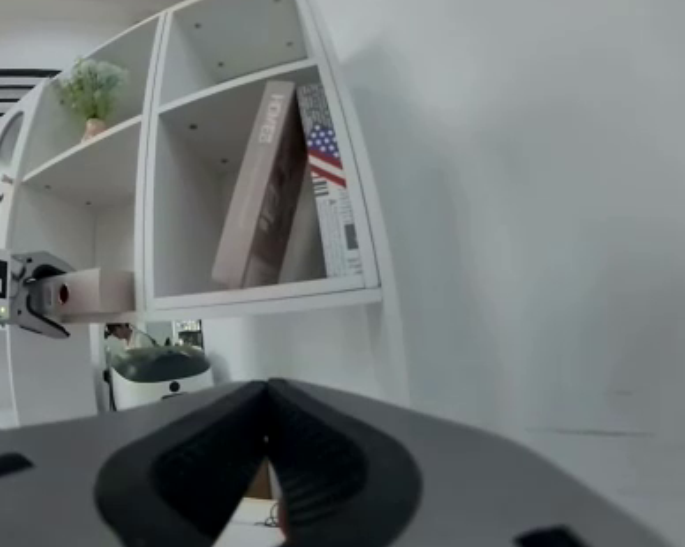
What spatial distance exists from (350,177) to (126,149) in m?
0.416

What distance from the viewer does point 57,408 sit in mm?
359

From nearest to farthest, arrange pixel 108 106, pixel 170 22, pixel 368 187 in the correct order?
pixel 368 187, pixel 170 22, pixel 108 106

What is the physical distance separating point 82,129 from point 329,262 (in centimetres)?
82.0

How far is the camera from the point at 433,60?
45.1 centimetres

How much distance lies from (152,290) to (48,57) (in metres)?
3.502

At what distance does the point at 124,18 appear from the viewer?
163.3cm

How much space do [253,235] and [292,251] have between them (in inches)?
9.32

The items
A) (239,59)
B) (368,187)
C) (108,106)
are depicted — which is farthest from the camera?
(239,59)

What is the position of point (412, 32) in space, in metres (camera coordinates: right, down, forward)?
(0.190, -0.521, 0.470)

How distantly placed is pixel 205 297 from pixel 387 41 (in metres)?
0.673

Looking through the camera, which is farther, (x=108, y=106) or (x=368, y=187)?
(x=108, y=106)

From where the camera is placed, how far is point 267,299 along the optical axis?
26.9cm

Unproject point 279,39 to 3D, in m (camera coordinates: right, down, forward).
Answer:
(-0.118, -0.558, 0.484)

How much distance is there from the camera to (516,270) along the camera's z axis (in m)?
0.415

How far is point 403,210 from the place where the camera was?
48.9cm

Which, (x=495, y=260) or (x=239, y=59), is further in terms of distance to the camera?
(x=239, y=59)

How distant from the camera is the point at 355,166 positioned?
28.5 centimetres

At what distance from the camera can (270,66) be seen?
1.839 feet

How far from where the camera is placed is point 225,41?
43.9 centimetres

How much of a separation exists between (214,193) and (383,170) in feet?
1.144

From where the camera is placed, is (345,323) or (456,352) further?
(345,323)

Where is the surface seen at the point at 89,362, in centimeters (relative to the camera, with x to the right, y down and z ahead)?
(-62.3, 25.6, 47.2)
